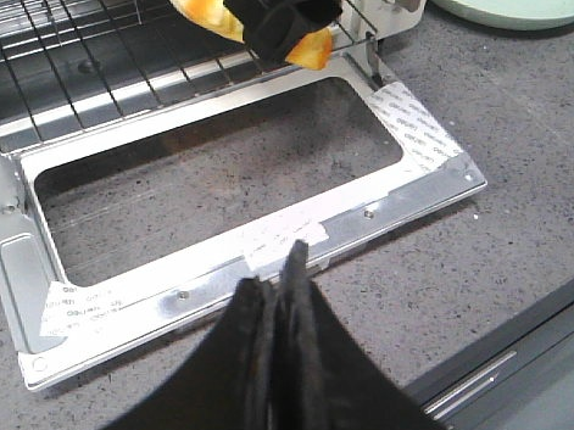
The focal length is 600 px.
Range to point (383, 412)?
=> 73 mm.
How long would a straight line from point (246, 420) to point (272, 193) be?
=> 337 mm.
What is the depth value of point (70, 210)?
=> 388 mm.
